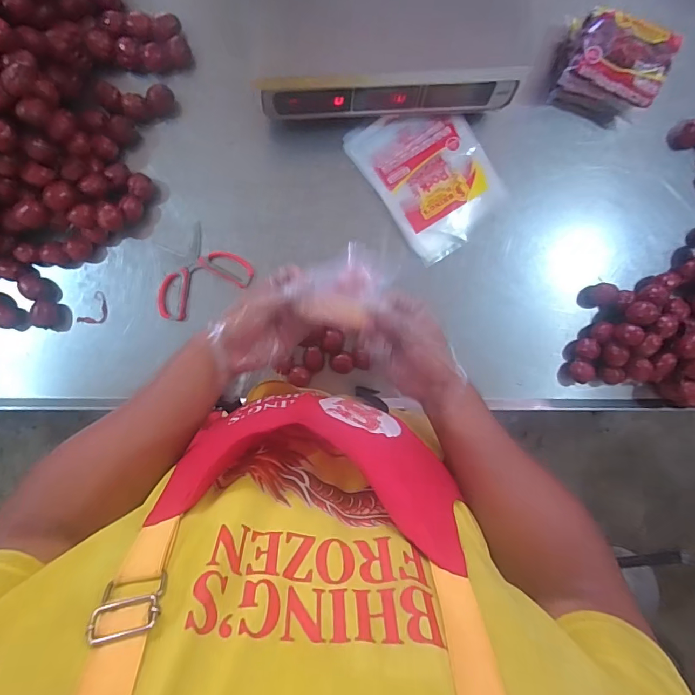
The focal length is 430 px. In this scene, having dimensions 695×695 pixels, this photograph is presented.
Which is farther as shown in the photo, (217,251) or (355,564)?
(217,251)

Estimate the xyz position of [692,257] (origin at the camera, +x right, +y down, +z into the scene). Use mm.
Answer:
(524, -137, 683)

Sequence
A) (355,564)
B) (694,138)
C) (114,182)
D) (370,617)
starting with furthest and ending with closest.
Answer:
1. (694,138)
2. (114,182)
3. (355,564)
4. (370,617)

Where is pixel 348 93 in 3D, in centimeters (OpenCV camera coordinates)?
(0.1, -34.6, 59.2)

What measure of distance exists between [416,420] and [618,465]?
1061 mm

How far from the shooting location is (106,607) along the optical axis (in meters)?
0.21

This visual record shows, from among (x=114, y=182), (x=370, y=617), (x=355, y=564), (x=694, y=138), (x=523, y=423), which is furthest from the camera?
(x=523, y=423)

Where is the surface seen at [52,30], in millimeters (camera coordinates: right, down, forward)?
(-385, -413, 552)

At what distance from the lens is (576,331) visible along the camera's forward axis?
678mm

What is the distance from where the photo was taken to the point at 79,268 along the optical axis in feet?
2.04

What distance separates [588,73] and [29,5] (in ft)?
2.42

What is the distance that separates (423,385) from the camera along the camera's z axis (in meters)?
0.52

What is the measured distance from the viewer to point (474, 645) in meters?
0.22

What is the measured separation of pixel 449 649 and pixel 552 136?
2.240 ft

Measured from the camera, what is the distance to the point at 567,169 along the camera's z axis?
0.67 meters

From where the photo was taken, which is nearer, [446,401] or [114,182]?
[446,401]

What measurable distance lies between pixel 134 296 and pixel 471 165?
0.53 m

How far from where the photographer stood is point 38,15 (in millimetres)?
542

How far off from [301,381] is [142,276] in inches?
11.18

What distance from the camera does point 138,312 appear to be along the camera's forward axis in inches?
24.87

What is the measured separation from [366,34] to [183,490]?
0.68 m

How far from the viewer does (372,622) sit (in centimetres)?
22.9
